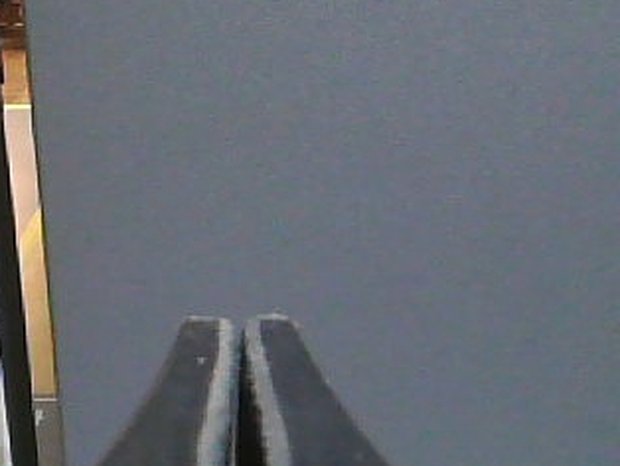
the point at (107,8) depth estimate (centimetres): 49
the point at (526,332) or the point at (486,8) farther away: point at (526,332)
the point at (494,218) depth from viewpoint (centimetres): 54
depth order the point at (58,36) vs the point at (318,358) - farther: point at (318,358)
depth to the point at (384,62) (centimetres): 50
